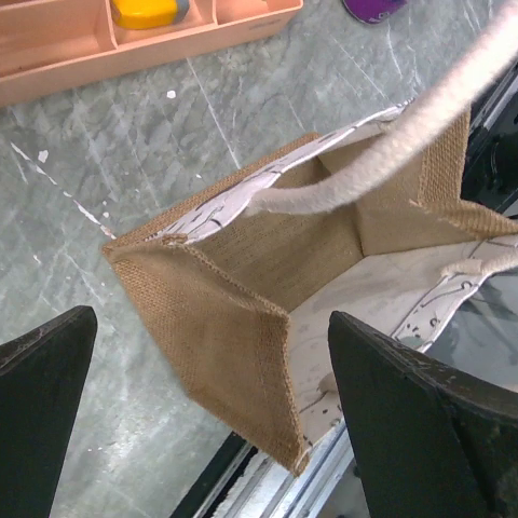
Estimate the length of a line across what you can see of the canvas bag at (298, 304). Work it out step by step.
True size: about 23.6 cm
Opposite edges: (177, 373), (476, 205)
Size in the image = sqrt((476 - 177)^2 + (373 - 205)^2) = 343 px
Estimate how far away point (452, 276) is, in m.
0.260
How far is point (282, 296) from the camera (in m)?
0.370
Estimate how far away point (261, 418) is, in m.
0.224
